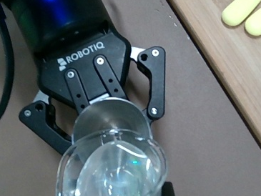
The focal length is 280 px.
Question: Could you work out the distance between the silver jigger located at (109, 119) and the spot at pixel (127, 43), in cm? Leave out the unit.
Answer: 5.6

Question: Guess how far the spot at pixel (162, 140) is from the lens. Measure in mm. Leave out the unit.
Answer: 285

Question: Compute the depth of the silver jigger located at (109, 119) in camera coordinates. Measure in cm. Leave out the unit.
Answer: 18.1

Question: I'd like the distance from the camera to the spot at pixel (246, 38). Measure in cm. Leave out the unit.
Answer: 27.8

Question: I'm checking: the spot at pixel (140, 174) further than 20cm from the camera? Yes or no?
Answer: no

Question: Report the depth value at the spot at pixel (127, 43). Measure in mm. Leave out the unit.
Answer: 196

